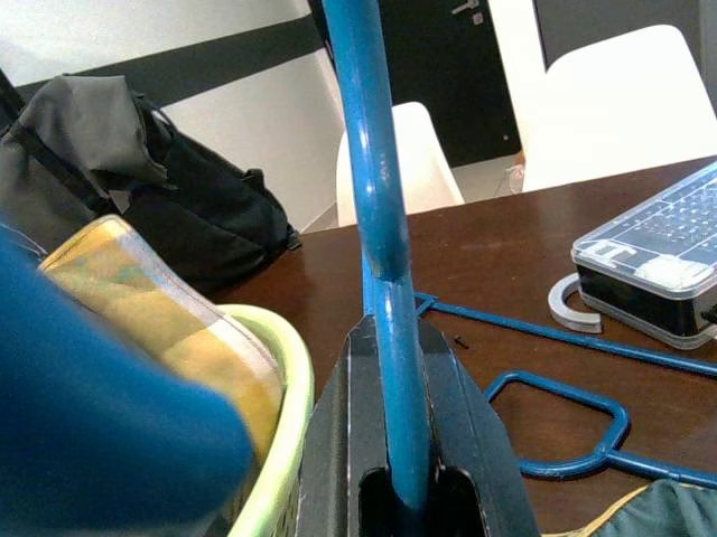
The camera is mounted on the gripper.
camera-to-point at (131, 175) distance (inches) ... 19
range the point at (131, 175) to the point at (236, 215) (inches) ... 6
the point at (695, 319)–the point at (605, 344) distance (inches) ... 2
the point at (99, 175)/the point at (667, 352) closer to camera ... point at (667, 352)
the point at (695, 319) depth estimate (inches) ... 9
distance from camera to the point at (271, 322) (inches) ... 10
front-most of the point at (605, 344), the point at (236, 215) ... point at (605, 344)
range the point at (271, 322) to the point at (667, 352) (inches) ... 9
